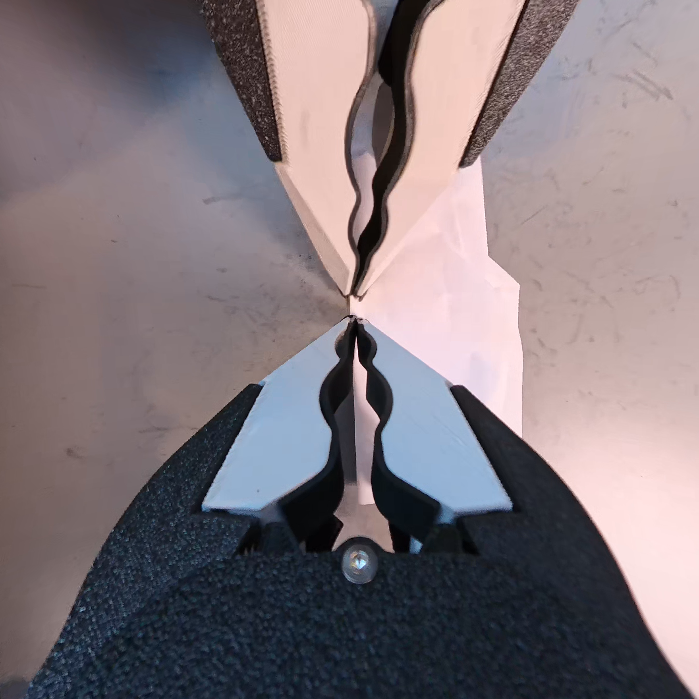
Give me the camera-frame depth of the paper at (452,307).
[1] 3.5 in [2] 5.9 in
[2] 5.9 in
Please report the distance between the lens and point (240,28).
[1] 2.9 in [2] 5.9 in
[1] 2.9 in
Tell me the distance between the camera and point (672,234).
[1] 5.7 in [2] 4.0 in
[1] 5.7 in
